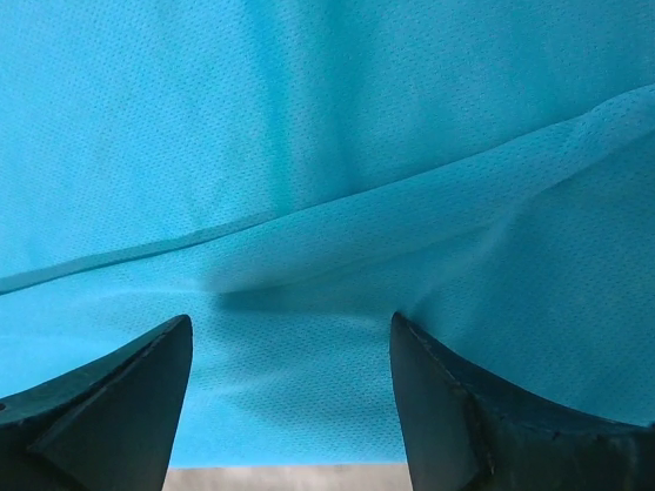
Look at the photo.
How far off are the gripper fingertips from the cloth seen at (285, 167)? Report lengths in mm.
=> It measures 50 mm.
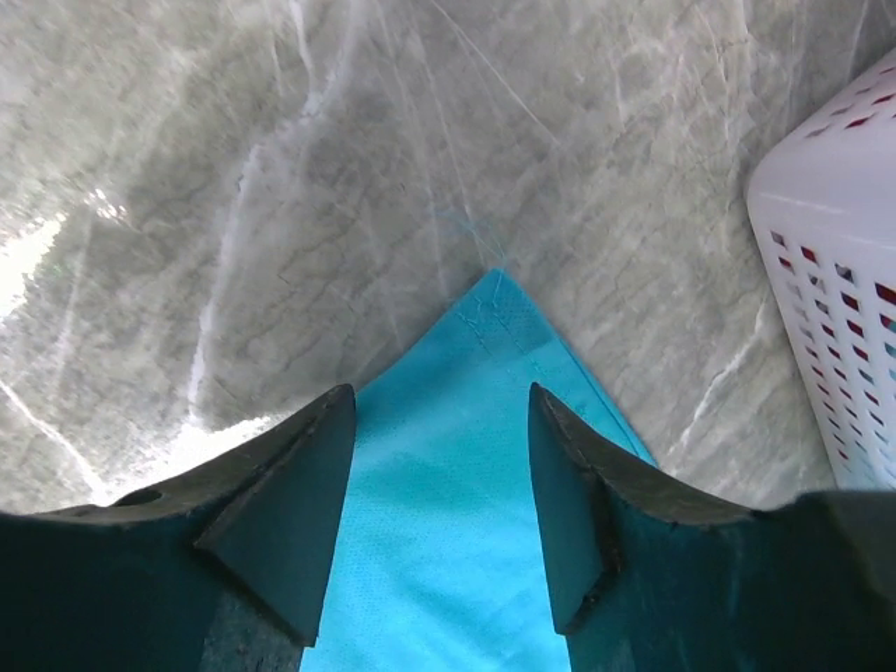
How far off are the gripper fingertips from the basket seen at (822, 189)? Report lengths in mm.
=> It measures 117 mm.
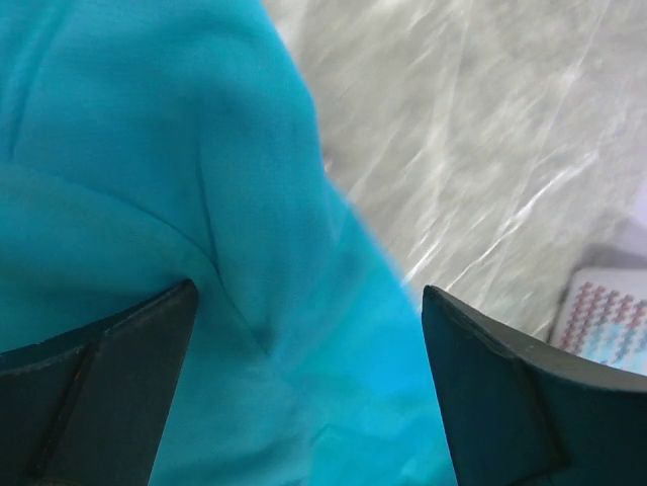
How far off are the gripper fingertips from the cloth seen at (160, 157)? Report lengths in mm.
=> It measures 70 mm.
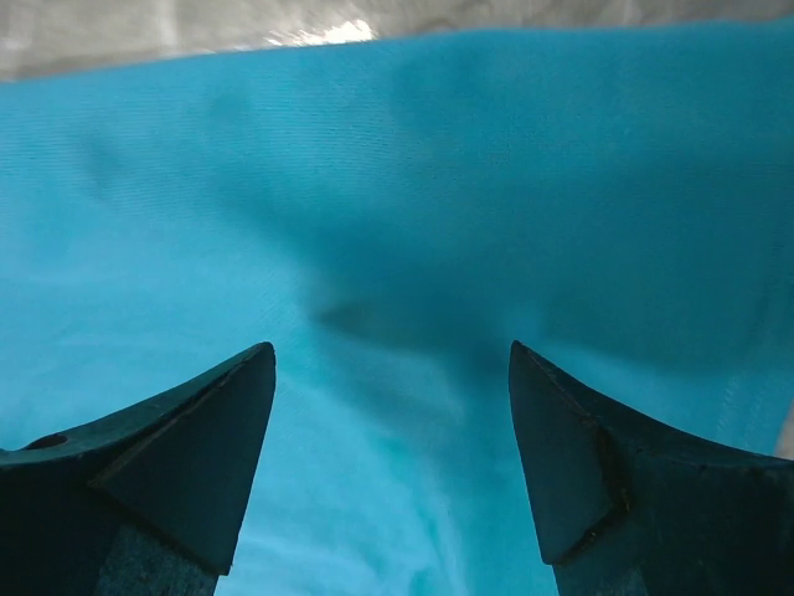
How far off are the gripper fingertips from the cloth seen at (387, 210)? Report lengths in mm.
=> It measures 44 mm.
